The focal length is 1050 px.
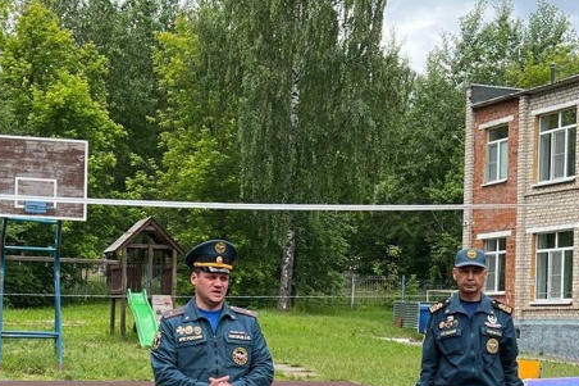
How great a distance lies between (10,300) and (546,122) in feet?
72.2

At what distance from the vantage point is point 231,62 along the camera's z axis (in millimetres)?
36269

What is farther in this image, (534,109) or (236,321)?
(534,109)

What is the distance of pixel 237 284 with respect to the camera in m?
44.3

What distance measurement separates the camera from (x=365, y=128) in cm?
3592

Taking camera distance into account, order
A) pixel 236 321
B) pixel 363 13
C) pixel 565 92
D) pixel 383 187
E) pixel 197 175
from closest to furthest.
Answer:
pixel 236 321 → pixel 565 92 → pixel 363 13 → pixel 197 175 → pixel 383 187

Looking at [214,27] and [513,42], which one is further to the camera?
[513,42]

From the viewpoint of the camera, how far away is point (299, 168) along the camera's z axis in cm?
3667

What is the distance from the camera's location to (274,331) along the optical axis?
30.2 m

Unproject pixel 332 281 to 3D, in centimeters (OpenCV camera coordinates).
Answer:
(194, 400, 4735)

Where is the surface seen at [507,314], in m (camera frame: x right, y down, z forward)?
(1.44, 0.80, 6.89)

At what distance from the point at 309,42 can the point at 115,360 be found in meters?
16.9

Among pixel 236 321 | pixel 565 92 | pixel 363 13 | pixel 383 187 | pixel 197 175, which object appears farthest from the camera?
pixel 383 187

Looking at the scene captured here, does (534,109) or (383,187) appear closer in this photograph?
(534,109)

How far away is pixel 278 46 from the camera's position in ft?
116

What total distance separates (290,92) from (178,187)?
990 cm

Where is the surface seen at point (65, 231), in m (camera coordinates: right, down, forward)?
(-9.36, 1.61, 43.74)

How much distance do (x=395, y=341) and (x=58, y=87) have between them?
2114cm

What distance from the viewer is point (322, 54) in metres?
34.8

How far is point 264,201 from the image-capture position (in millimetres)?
36514

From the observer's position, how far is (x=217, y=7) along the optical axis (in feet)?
121

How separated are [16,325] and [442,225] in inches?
1109

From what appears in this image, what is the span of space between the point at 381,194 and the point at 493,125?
21.9 m
